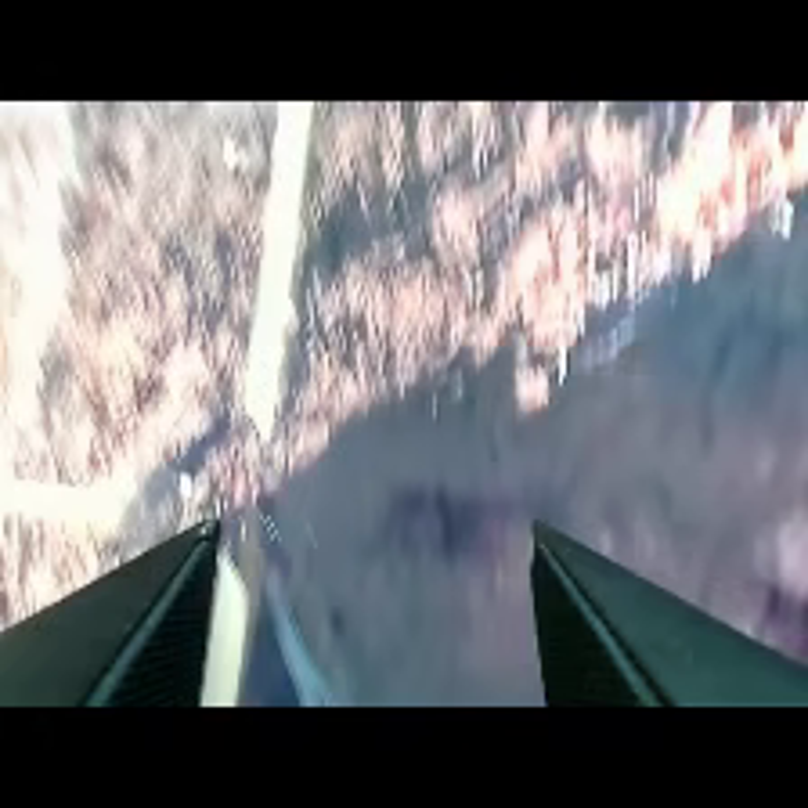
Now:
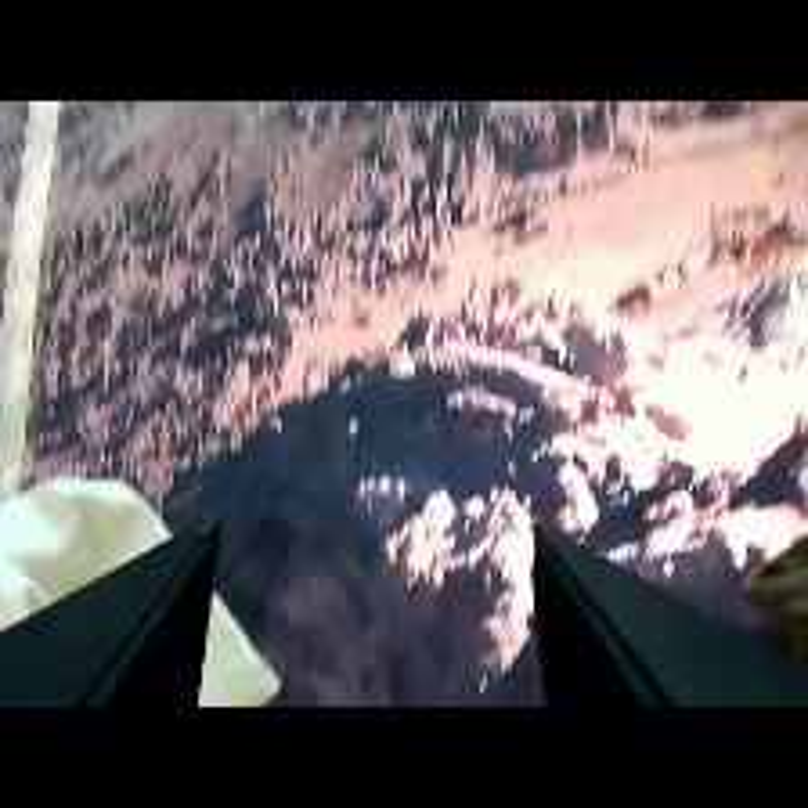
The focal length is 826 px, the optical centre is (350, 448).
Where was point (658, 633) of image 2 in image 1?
on the gripper
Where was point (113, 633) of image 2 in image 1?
on the gripper
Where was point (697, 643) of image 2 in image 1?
on the gripper
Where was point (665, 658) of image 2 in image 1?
on the gripper
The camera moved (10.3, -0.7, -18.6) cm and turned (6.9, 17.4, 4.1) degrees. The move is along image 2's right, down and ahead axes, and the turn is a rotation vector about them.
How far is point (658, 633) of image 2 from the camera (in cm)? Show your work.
In image 1: it moves with the camera, so can't triangulate
Estimated depth ≈ 11.6 cm
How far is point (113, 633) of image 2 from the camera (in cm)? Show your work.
In image 1: it moves with the camera, so can't triangulate
Estimated depth ≈ 11.8 cm
